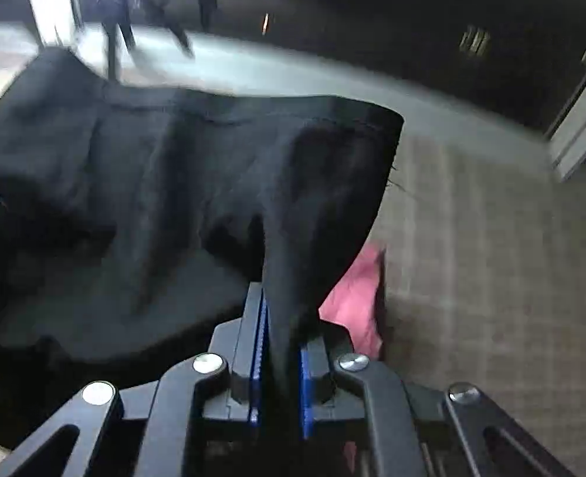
Compute the depth of pixel 41,281 in camera coordinates.
a: 2.1 inches
b: 1.2 inches
c: 6.2 inches
d: 3.6 inches
c: 6.2 inches
How far is pixel 45,261 to pixel 499,262?
a: 8.5 inches
b: 17.9 inches
b: 17.9 inches
How far is pixel 318,36 away from pixel 575,279?
a: 10.0 inches
b: 4.7 inches
c: 21.0 inches
d: 2.2 inches
c: 21.0 inches
depth of pixel 92,284
a: 6.3 inches
b: 3.4 inches
a: 6.3 inches
depth from camera for pixel 501,127
a: 21.2 inches
b: 45.0 inches
c: 30.9 inches
d: 65.5 inches
a: 21.2 inches
Relative to the camera, is pixel 499,262 nearer than pixel 318,36?
a: Yes
b: No
a: Yes
Estimate the distance from the camera to pixel 575,279.
a: 15.9 inches
b: 56.1 inches
c: 8.4 inches
d: 29.9 inches
a: 15.9 inches
Taking depth into account, what's the distance between pixel 41,281 and pixel 92,284?
a: 0.6 inches
b: 1.3 inches
b: 1.3 inches
